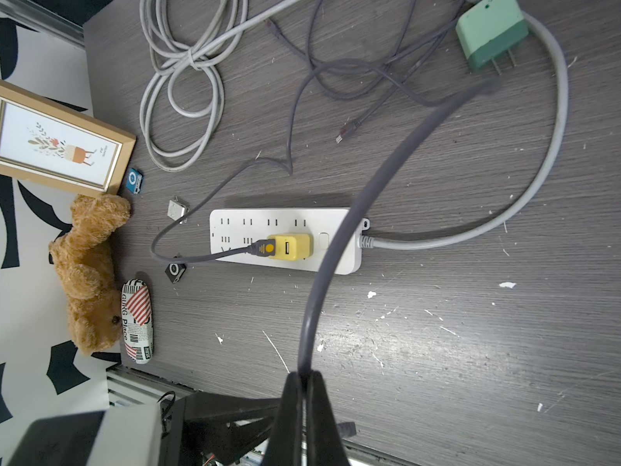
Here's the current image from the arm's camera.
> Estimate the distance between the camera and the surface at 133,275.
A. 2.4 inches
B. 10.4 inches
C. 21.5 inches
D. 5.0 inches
C.
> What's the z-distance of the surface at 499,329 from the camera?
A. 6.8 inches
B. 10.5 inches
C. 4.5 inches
B.
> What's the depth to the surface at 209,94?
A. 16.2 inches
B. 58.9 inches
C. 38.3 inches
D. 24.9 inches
A.
